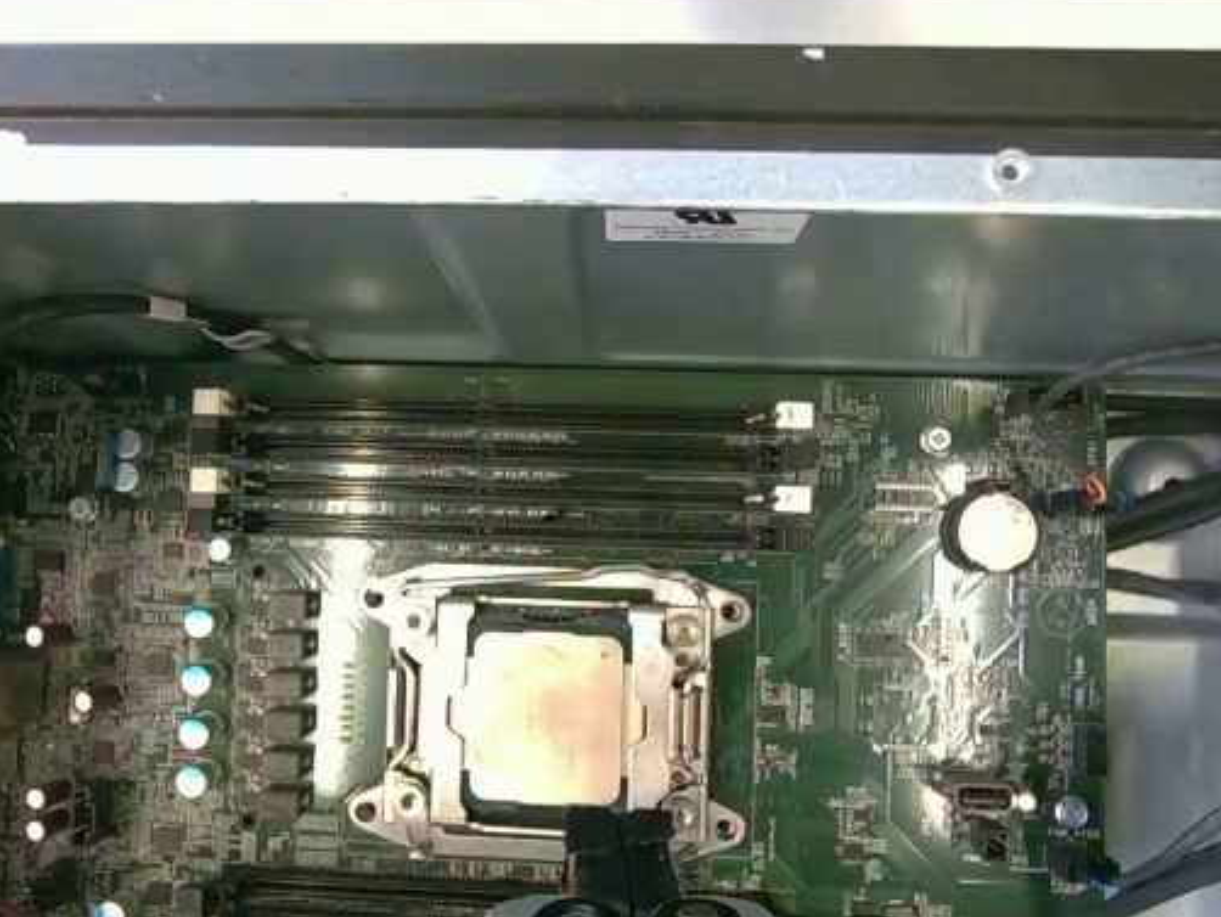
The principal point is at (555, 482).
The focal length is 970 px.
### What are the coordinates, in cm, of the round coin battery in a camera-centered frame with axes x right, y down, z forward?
[11.0, 1.2, 24.4]

